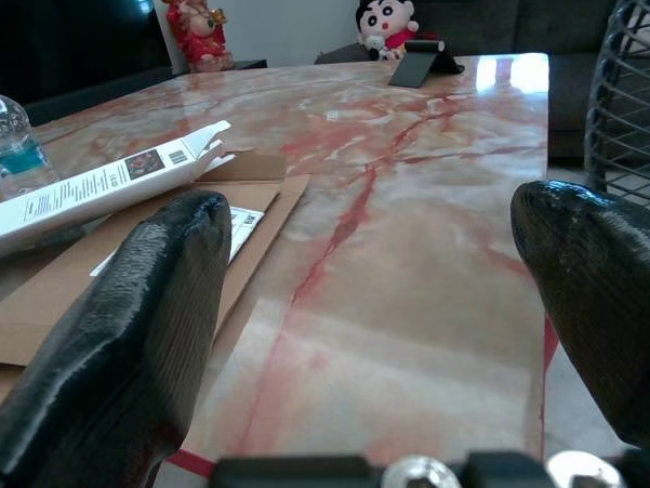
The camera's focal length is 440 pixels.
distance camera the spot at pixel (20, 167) 420 mm
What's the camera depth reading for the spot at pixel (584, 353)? 78 mm
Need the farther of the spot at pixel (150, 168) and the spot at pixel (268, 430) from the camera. the spot at pixel (150, 168)
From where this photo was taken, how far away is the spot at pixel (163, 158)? 353 mm
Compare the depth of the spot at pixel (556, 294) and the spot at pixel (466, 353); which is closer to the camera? the spot at pixel (556, 294)
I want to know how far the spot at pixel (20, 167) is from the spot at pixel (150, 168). 173 mm
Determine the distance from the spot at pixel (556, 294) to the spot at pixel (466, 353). 138 mm
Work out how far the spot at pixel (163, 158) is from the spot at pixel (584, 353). 338 mm
